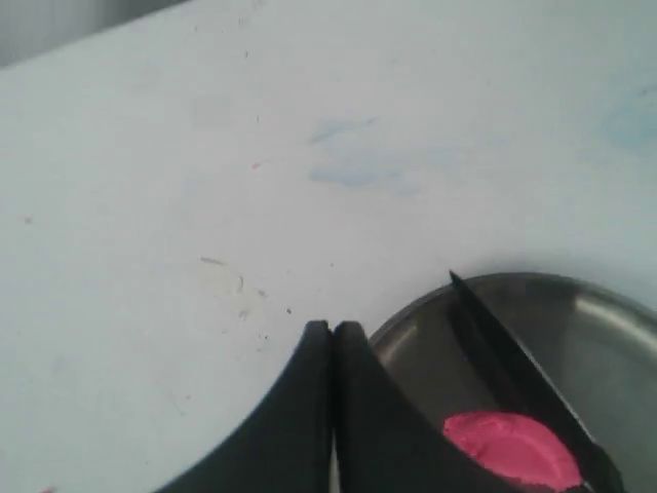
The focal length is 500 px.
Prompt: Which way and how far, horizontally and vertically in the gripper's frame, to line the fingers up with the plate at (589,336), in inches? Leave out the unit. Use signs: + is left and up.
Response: (-6.0, -3.8)

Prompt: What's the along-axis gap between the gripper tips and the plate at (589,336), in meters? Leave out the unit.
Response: 0.157

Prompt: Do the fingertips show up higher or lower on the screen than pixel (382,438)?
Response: higher

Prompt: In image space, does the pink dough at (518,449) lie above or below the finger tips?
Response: below

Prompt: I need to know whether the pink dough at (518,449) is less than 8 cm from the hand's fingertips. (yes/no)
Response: no

